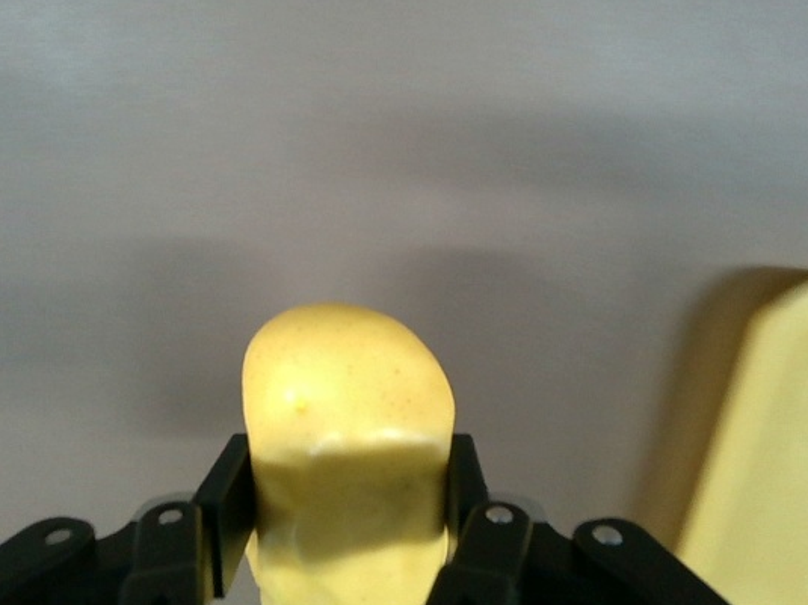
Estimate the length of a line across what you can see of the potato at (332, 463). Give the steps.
Real span ≈ 4.4 cm
Opposite edges: (252, 463), (446, 463)
Span in the image = 446 - 252 = 194 px
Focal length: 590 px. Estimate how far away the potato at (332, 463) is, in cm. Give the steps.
Depth = focal length * real span / span in the image = 590 * 4.4 / 194 = 13.4 cm
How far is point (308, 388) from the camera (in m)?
0.127
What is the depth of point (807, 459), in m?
0.253
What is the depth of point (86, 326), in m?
0.243
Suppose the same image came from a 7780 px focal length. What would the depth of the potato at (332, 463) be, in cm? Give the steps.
Depth = focal length * real span / span in the image = 7780 * 4.4 / 194 = 176.5 cm
